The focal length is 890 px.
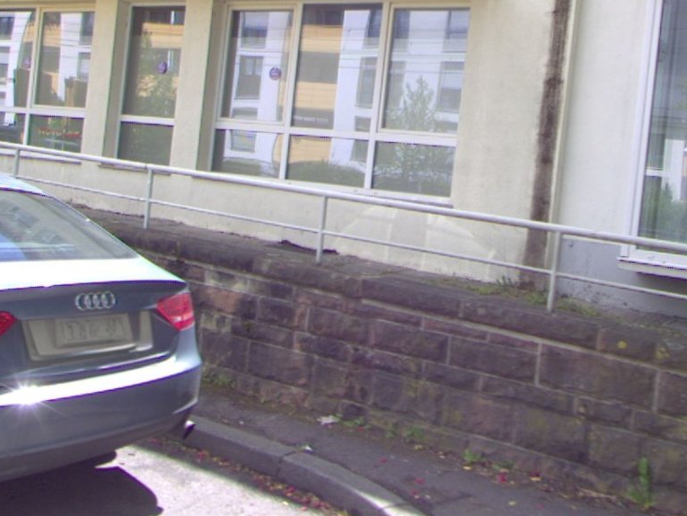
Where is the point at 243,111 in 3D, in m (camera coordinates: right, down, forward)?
(-1.14, -1.65, 10.30)

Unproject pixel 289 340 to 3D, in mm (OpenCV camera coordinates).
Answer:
(-314, 466, 5348)

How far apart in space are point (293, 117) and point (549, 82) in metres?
3.09

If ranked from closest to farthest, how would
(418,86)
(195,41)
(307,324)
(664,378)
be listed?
(664,378), (307,324), (418,86), (195,41)

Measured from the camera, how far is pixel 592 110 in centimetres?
797

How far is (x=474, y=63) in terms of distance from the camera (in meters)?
8.42

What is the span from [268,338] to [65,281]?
6.60 ft

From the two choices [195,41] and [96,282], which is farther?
[195,41]

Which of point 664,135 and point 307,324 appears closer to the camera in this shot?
point 307,324

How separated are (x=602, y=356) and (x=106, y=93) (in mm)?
8509

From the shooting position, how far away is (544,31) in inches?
317

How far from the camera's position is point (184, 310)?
13.3ft

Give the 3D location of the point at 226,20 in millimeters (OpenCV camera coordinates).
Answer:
(-1365, -2705, 10439)

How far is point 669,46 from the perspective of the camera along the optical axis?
24.5ft

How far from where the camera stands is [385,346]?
4.97m

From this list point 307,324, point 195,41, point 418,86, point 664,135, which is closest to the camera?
point 307,324

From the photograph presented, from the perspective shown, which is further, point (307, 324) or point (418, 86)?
point (418, 86)

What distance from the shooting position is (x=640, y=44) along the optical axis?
25.2 feet

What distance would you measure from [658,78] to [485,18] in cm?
189

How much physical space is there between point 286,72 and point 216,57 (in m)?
1.06

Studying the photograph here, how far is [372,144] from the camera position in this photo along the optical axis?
30.6 ft

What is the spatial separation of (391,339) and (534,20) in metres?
4.34

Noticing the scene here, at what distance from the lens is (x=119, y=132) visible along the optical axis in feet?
37.3
